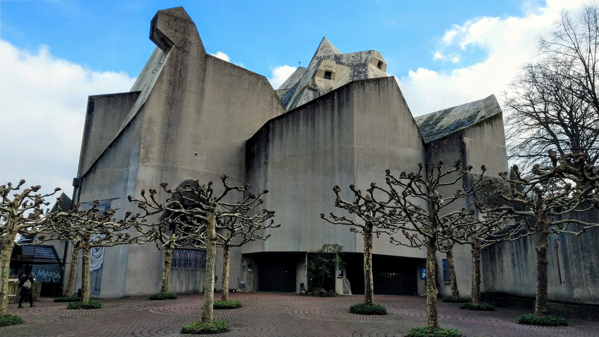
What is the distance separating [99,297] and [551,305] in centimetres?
2315

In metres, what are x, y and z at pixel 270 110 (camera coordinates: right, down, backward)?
(-2.39, -4.72, -34.84)

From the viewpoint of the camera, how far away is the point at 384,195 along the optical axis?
2752cm

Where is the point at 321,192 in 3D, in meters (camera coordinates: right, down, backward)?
(1.40, 1.52, -27.53)

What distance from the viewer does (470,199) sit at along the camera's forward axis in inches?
1054

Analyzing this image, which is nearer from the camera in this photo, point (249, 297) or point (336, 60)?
point (249, 297)

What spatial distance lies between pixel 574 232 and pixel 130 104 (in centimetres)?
3137

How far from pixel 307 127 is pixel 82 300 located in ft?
55.5

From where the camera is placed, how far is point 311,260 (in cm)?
2670

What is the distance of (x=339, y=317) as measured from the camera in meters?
14.7

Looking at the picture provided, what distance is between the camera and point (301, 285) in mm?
28359

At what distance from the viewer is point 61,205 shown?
38406mm

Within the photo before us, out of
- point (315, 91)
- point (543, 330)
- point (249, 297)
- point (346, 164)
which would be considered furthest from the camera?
point (315, 91)

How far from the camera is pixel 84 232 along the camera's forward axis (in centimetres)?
2020

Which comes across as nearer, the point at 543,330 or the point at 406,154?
the point at 543,330

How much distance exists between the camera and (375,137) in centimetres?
2802

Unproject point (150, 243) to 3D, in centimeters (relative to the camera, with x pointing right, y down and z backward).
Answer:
(-941, 471, -2695)

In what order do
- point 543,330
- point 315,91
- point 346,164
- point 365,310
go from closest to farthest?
point 543,330 < point 365,310 < point 346,164 < point 315,91

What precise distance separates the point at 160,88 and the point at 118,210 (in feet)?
28.3

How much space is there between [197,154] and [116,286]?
32.3ft

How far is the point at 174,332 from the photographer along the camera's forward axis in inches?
452

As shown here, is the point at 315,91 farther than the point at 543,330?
Yes

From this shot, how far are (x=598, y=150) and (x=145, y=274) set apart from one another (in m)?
25.8
